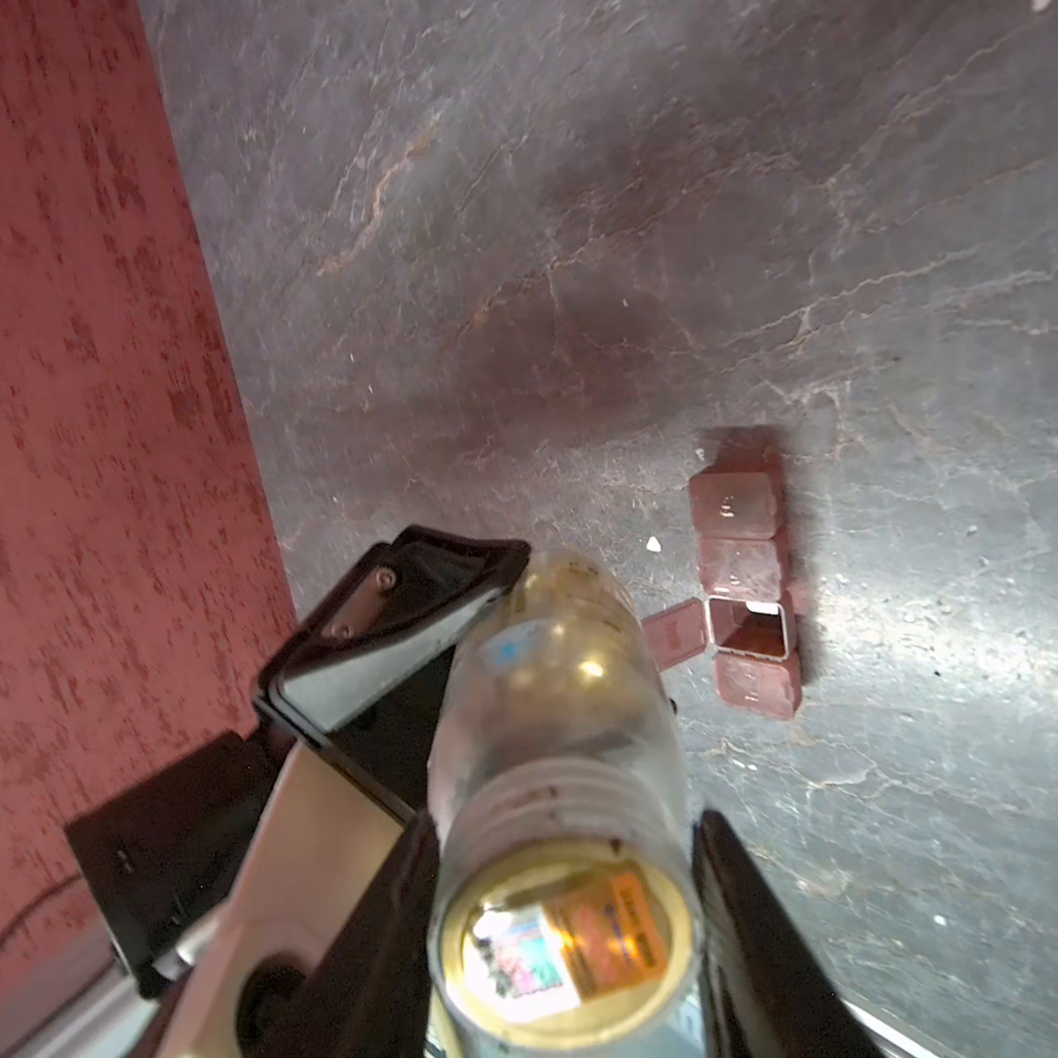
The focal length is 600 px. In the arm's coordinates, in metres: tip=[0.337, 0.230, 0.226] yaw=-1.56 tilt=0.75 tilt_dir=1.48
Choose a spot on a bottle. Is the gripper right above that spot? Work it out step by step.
Bottle: pixel (569, 909)
Spot straight below the gripper: (550, 854)
Gap right in the picture ≈ 0.011 m
Gap up in the picture ≈ 0.005 m (measured in the arm's xy plane; from this camera angle, the point appears below the landing spot)
Picture right, in the arm's axes = (cos(yaw), sin(yaw)) = (cos(-1.56), sin(-1.56)) = (0.011, -1.000)
Picture up, in the arm's axes = (-sin(yaw), cos(yaw)) = (1.000, 0.011)
Move = gap right × picture right + gap up × picture up = 0.011 × (0.011, -1.000) + 0.005 × (1.000, 0.011) = (0.005, -0.011) m
New position = tip + move = (0.337, 0.230) + (0.005, -0.011) = (0.342, 0.219) m
Length of the move = √(0.005² + (-0.011)²) = 0.012 m
Lined up (within 0.02 m)? 0.012 < 0.02, so yes
